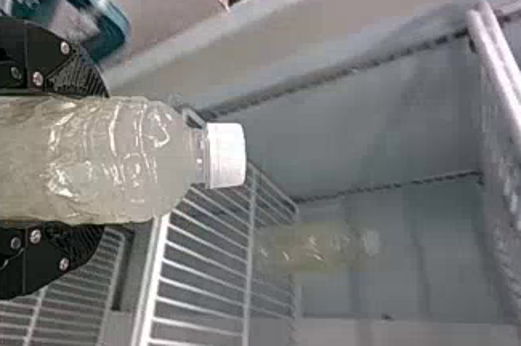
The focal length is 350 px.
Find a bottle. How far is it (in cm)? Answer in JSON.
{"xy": [95, 160], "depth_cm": 14.0}
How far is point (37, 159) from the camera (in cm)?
13.7
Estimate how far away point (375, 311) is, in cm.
51.1
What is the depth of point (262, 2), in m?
0.305
